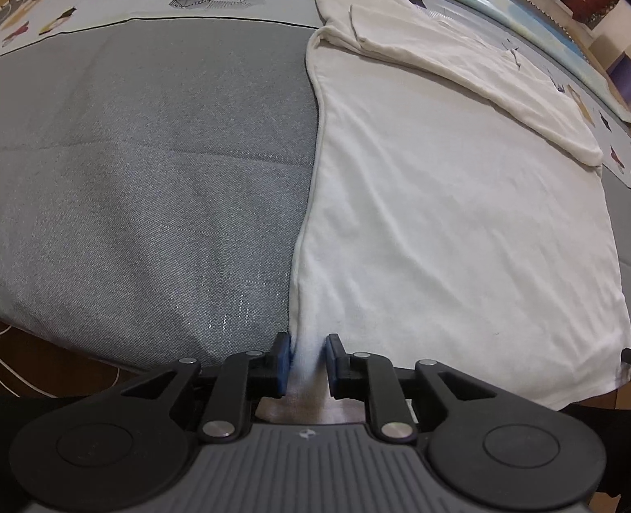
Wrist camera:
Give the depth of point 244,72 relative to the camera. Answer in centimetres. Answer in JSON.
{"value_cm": 23.0}
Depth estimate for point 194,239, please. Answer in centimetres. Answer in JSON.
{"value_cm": 17.6}
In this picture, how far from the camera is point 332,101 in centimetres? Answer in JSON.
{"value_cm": 23.0}
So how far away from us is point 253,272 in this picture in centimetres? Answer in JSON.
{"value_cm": 17.7}
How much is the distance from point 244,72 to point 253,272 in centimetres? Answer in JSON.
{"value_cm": 18.3}
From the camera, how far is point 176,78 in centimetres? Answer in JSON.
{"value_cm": 21.5}
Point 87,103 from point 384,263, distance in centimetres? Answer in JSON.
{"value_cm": 28.9}
